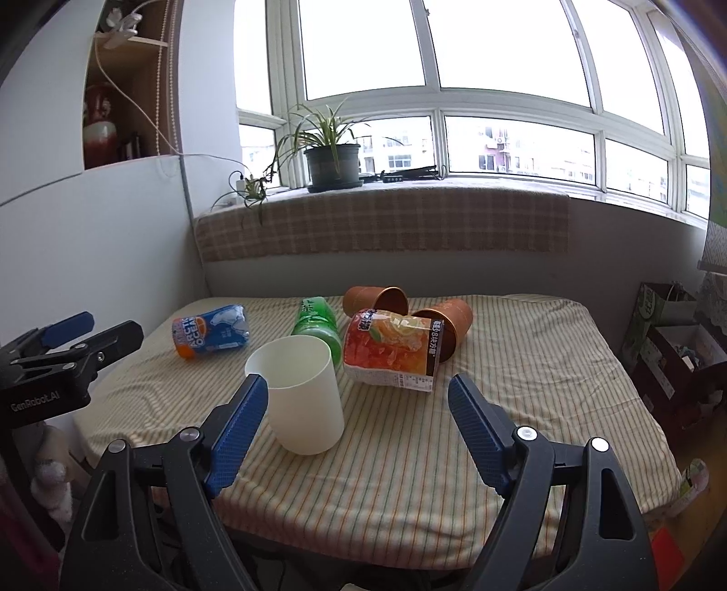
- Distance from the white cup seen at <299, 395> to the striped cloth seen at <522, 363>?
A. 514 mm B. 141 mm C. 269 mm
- C
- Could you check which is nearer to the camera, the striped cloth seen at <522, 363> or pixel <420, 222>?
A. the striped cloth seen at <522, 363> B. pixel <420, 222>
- A
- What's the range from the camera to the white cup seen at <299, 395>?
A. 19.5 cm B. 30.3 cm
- A
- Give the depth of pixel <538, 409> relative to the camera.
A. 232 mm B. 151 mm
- A
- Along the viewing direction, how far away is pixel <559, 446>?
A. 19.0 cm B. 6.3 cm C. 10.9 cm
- B
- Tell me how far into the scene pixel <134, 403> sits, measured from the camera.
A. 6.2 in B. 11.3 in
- B
